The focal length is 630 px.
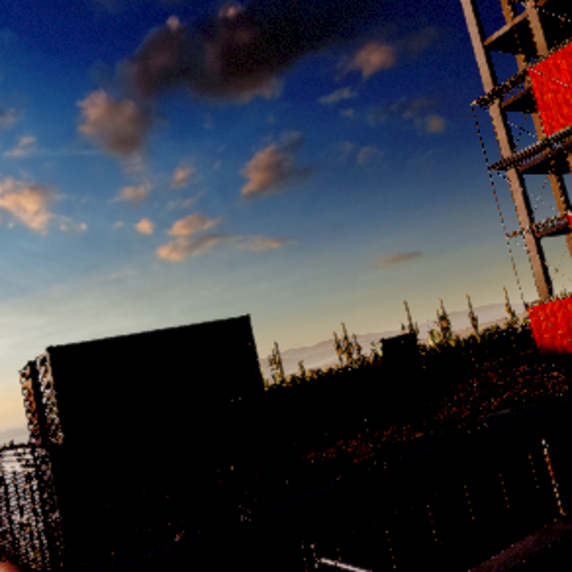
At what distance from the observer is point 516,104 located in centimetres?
3575

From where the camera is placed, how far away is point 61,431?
1774cm

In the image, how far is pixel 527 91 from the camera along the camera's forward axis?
34168 mm

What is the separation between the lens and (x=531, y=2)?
108ft

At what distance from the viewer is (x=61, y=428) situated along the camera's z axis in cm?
1775

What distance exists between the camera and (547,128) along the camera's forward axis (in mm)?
30870

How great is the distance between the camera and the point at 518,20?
34.2 m

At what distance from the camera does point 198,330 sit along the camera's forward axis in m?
20.1

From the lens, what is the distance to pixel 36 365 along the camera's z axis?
20.1 m
